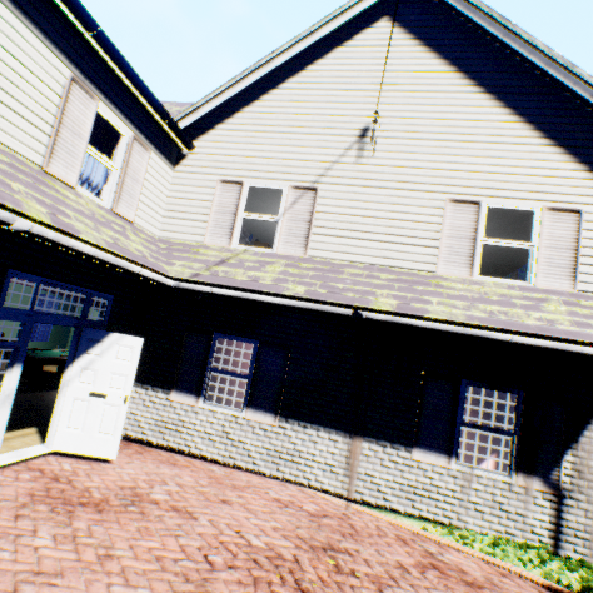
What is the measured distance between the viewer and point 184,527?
17.5ft

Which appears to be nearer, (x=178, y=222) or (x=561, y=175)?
(x=561, y=175)

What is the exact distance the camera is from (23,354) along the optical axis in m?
5.99

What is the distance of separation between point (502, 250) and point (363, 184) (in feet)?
22.0

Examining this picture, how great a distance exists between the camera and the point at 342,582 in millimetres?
4755

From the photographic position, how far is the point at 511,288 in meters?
7.71

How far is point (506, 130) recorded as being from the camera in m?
8.33

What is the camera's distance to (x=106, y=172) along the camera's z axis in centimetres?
774

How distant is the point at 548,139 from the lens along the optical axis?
817 centimetres

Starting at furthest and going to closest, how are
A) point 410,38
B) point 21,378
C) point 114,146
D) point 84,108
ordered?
point 21,378, point 410,38, point 114,146, point 84,108

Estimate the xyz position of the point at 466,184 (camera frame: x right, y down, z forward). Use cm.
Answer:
(339, -228, 829)

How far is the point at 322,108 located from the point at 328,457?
7.50m

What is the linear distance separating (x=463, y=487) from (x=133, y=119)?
9.33 metres

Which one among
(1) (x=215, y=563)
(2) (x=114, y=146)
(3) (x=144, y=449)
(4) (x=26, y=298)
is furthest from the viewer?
(4) (x=26, y=298)

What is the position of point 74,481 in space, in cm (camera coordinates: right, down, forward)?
(-347, 286, 608)

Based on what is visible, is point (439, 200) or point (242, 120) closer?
point (439, 200)

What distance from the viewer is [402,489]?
25.0ft

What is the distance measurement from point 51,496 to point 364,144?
8.50 metres

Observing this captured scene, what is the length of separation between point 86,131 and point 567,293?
8.90 m

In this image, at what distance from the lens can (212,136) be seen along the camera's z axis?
945cm

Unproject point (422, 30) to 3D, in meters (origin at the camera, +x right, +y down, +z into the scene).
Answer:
(2.77, -5.94, 8.96)

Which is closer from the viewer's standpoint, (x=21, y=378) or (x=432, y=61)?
(x=432, y=61)

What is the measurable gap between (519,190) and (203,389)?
24.8 ft
